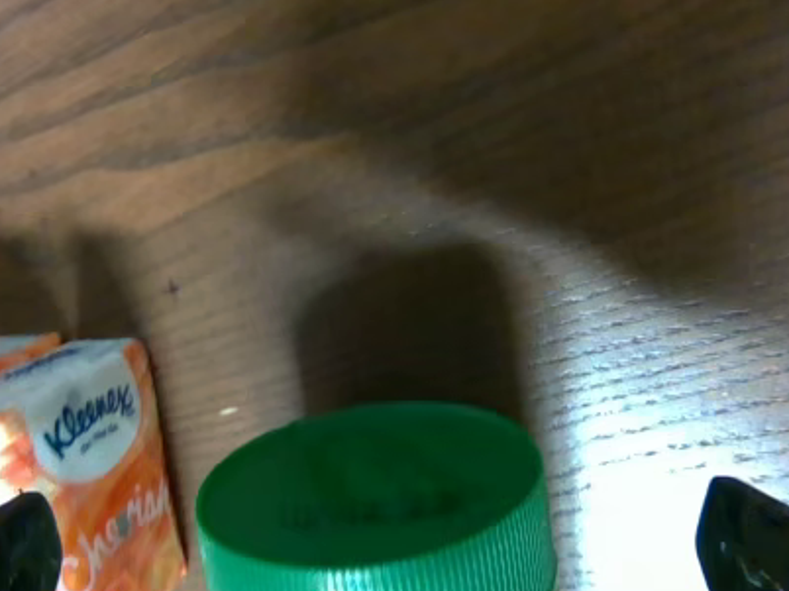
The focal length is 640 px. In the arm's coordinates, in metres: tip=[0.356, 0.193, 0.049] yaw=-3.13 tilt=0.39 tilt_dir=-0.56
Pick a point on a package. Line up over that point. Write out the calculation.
Package: at (50, 430)
Where the gripper would land: (364, 543)
Gap right in the image ~ -0.078 m
Gap up in the image ~ -0.001 m
Image right, in the arm's axes = (cos(yaw), sin(yaw)) = (cos(-3.13), sin(-3.13)) = (-1.000, -0.012)
Image up, in the arm's axes = (-sin(yaw), cos(yaw)) = (0.012, -1.000)
Move = gap right * image right + gap up * image up = -0.078 * (-1.000, -0.012) + (-0.001) * (0.012, -1.000) = (0.078, 0.002) m
Goal = tip + move = (0.356, 0.193) + (0.078, 0.002) = (0.434, 0.195) m
Length of the move = sqrt(0.078**2 + 0.002**2) = 0.078 m
Lined up to begin with (within 0.02 m)? 0.078 >= 0.02, so no
